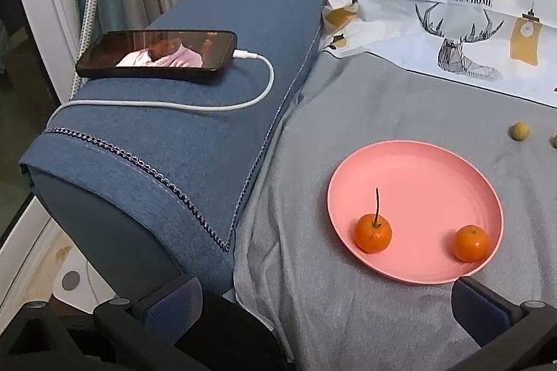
Looking at the pink plate, how wide is it? Use m. Just the number. -> 0.20
Not the pixel distance, the real one: how far is the phone at [159, 53] from the blue bolster at [174, 151]? Use m. Just the number. -> 0.12
What's farther from the viewpoint: the blue bolster or the pink plate? -> pink plate
How far off is the phone from whoever took this picture? Use m. Just the number. -> 0.33
